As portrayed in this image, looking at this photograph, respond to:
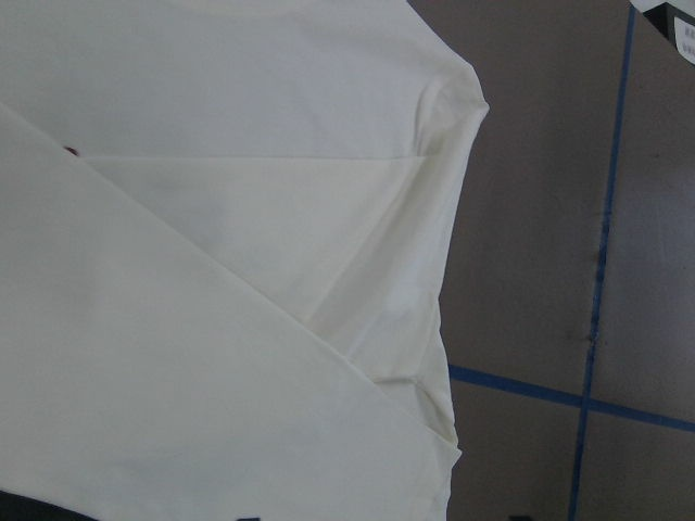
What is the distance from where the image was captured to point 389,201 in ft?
1.107

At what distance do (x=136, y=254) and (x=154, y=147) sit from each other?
0.183 ft

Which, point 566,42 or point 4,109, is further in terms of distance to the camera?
point 566,42

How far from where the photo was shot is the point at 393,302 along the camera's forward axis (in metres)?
0.334

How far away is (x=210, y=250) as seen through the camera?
26.8cm

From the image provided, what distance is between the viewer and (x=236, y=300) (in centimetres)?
27.3

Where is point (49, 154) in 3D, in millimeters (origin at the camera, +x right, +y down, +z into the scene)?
(-136, -50, 230)

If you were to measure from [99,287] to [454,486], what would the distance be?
269 mm

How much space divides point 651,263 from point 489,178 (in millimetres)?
245

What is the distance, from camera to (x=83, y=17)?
241 millimetres

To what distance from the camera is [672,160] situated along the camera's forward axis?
551 mm

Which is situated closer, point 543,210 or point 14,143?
point 14,143

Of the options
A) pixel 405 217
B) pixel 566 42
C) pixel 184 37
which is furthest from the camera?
pixel 566 42

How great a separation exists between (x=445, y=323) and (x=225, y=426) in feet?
0.553

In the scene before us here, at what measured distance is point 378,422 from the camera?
32.0 centimetres

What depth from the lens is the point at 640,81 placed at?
1.709ft

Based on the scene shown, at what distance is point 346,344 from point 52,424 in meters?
0.157

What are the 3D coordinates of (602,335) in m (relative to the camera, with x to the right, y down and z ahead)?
(0.233, 0.067, 0.463)

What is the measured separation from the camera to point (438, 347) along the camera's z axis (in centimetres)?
35.3

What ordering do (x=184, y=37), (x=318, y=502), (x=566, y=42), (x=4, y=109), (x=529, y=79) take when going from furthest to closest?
(x=566, y=42), (x=529, y=79), (x=318, y=502), (x=184, y=37), (x=4, y=109)

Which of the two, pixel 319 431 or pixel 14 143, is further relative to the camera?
pixel 319 431

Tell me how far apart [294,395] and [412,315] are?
0.327 feet

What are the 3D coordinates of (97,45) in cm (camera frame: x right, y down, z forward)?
(-12.2, -10.6, 24.4)
